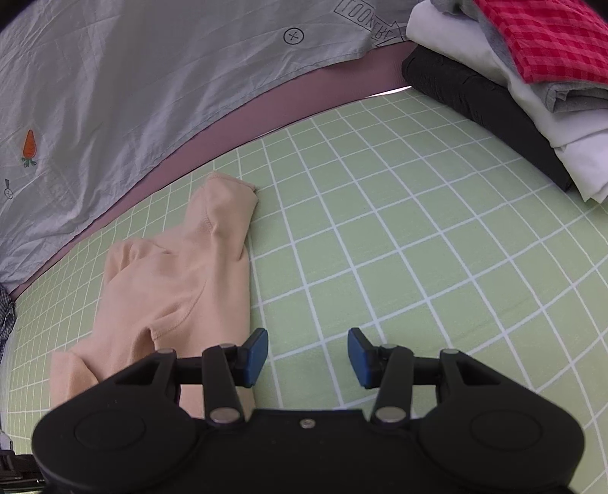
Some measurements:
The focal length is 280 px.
farther one between the mauve strip at column 235, row 125 and the surface at column 495, row 361	the mauve strip at column 235, row 125
estimated depth of the grey carrot-print quilt at column 151, row 75	28.0cm
sensor-to-surface at column 396, row 98 distance	34.7cm
